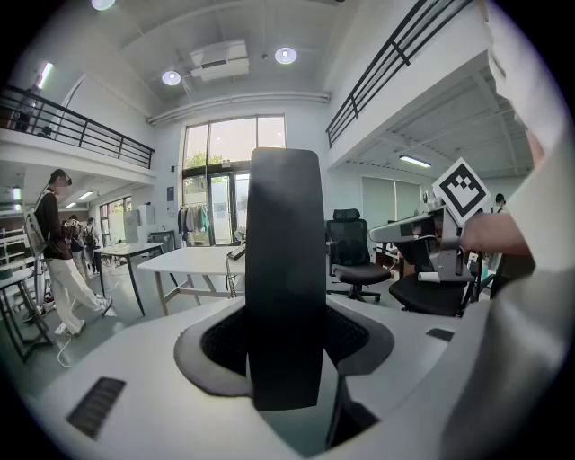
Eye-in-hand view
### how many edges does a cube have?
12 edges

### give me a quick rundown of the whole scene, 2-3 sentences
It's a fisheye view of a bright, high-ceilinged workspace with railed upper levels on both sides and a tall window at the back. There are tables, office chairs and clothes on a rack, with people on the left. Pale gripper parts fill the foreground, and part of someone's arm is visible on the right.

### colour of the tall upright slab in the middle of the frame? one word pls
Black

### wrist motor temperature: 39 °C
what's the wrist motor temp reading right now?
39 °C

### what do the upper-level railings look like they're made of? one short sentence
They look like they're made of dark painted metal.

### Need to know the nearer one: the surface at [306, 194] or the surface at [217, 310]. Reply in plain English.
It's the surface at [217, 310].

